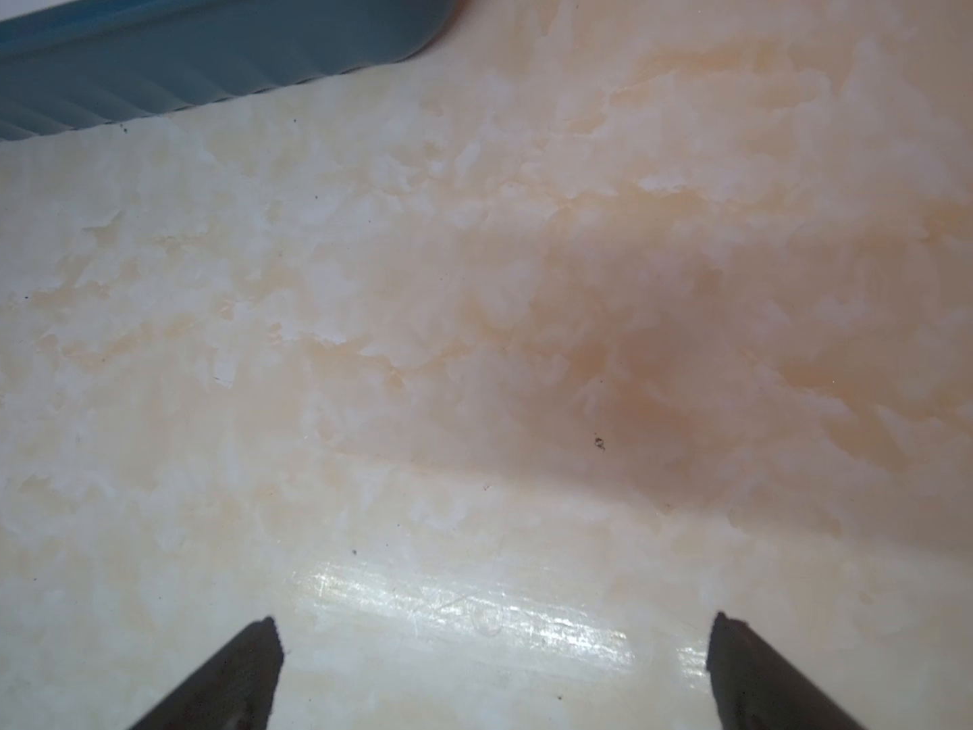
What offset, measured in the gripper's frame, separates the fingertips from the box @ (120, 75) (centimetres)? No need to be exact.
Left 16cm, up 12cm and forward 16cm.
